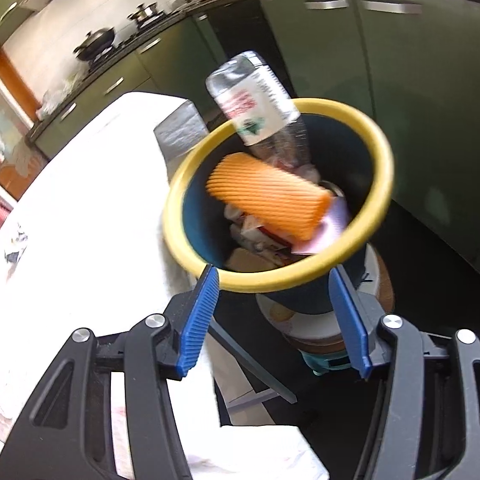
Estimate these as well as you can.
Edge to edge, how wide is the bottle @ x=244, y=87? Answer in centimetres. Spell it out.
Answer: seven centimetres
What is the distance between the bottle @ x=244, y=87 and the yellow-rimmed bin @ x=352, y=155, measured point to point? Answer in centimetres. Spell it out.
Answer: fourteen centimetres
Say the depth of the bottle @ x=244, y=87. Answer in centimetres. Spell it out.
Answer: twenty-four centimetres
